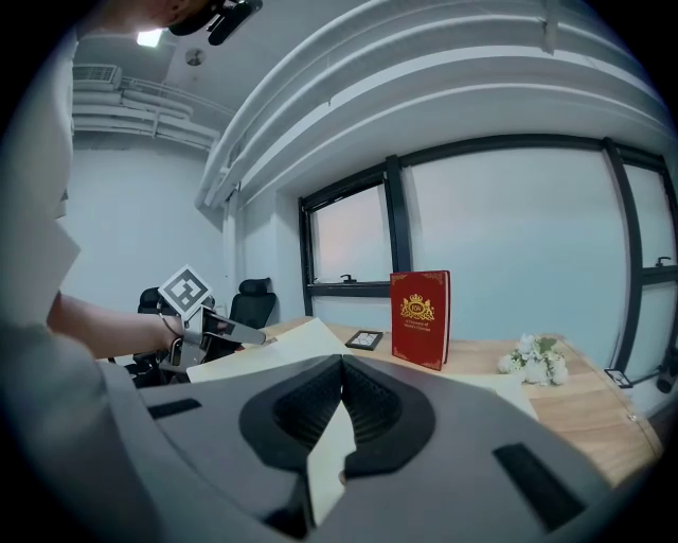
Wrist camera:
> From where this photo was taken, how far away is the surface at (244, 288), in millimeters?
The camera is 1331 mm from the surface at (244, 288).
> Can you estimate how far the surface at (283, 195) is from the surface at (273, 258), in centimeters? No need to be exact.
Around 58 cm, point to point.
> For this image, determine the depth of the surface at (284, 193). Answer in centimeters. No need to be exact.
About 132 cm.
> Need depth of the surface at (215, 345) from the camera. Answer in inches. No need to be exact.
Looks like 9 in.
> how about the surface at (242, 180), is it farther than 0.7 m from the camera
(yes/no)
yes
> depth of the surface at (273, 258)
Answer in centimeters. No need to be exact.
The depth is 131 cm.
